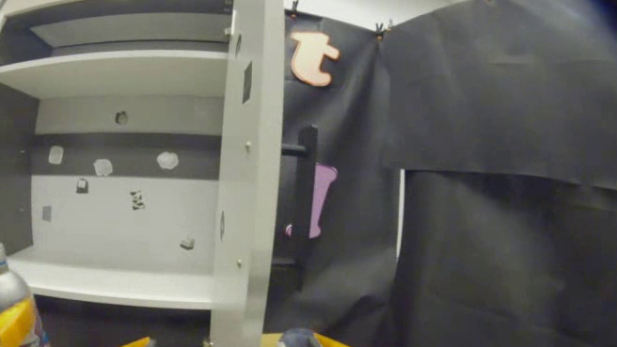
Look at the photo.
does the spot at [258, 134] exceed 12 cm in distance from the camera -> yes
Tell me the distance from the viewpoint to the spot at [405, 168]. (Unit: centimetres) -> Looks like 103.6 cm.
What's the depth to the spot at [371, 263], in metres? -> Roughly 1.121 m from the viewpoint.
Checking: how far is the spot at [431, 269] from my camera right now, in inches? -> It's about 34.7 in away.
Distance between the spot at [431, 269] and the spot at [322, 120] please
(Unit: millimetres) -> Close to 672 mm.
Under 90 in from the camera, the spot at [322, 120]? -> yes
